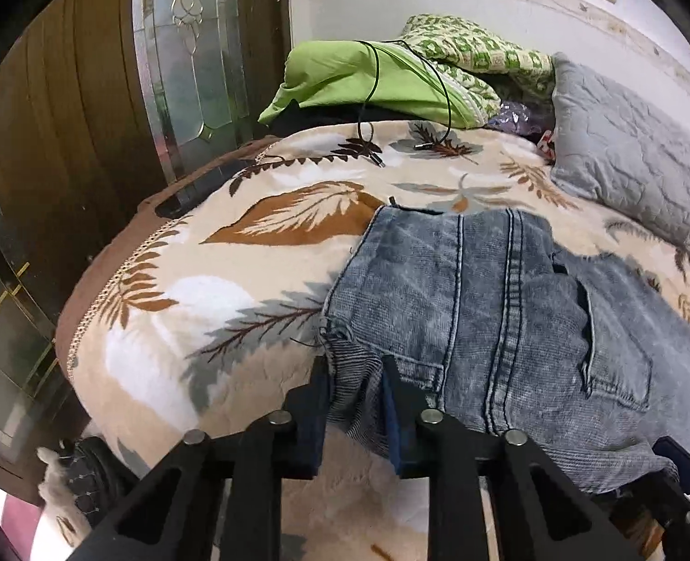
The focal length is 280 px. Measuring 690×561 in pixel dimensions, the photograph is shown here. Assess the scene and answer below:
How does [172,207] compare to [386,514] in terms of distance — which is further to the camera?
[172,207]

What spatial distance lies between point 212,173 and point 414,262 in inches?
12.76

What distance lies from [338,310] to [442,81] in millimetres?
478

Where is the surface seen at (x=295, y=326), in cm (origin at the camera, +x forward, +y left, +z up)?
(17.0, 3.1, -2.8)

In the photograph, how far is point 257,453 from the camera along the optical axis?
6.1cm

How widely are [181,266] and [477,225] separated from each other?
234 millimetres

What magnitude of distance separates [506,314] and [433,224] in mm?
82

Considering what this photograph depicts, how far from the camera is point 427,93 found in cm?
39.2

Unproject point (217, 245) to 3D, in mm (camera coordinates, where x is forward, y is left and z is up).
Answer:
(229, 112, 32)

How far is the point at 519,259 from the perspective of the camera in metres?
0.16

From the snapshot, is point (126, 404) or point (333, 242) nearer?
point (126, 404)

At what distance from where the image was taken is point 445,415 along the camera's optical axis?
0.07 m

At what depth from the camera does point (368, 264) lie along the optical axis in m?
0.16

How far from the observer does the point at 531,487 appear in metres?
0.04

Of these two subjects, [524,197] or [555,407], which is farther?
[524,197]

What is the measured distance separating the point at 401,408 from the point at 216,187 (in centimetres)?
33.0

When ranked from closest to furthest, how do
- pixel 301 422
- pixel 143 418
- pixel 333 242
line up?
pixel 301 422, pixel 143 418, pixel 333 242

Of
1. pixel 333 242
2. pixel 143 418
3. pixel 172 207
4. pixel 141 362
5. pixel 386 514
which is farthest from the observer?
pixel 172 207

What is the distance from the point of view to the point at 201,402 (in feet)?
0.45

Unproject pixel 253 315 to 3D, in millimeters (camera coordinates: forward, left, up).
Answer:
(176, 60, -22)

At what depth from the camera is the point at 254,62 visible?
696 millimetres

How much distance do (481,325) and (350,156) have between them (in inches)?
12.64

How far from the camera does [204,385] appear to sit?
14.3 centimetres
